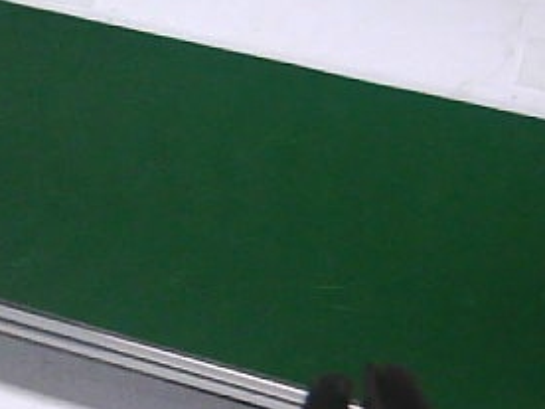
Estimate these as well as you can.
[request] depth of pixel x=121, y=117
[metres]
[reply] 0.418 metres.
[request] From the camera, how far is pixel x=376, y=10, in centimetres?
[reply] 56.0 centimetres.
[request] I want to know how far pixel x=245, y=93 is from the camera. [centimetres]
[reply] 42.1 centimetres.
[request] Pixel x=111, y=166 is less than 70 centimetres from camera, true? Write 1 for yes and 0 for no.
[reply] 1
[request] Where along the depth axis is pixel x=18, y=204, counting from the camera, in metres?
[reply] 0.395 metres.
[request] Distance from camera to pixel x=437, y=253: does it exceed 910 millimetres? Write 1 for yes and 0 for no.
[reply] 0
